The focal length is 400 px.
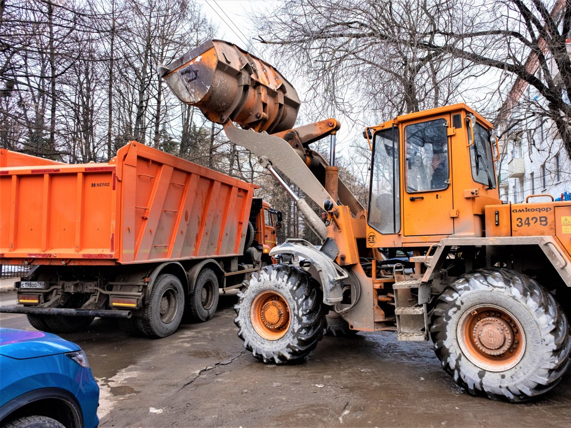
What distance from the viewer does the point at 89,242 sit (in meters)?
5.92

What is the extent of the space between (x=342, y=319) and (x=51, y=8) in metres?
9.36

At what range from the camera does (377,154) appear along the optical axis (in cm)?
530

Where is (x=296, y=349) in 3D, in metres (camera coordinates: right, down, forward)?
(0.13, 1.67, 4.95)

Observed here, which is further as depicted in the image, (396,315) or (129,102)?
(129,102)

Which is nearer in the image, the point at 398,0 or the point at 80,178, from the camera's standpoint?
the point at 80,178

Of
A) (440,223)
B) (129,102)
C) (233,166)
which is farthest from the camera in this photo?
(233,166)

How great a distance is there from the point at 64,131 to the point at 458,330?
12735mm

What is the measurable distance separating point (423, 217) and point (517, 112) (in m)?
5.61

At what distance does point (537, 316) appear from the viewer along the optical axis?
146 inches

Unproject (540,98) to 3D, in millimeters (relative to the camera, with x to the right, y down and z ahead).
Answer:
(6271, -2830, 9820)

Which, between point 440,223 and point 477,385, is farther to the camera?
point 440,223

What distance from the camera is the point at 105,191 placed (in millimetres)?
5875

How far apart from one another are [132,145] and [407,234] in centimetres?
409

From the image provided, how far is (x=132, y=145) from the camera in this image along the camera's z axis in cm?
589

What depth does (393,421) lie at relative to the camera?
353 cm

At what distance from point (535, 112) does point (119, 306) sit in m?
8.85

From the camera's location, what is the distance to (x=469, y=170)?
455 centimetres

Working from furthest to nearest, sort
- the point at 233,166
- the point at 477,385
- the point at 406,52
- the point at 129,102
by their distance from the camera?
1. the point at 233,166
2. the point at 129,102
3. the point at 406,52
4. the point at 477,385

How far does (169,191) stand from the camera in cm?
686

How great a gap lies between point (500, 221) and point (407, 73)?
488cm

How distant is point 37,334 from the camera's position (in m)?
2.66

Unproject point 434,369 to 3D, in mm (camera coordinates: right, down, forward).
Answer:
(1841, 1931, 4949)
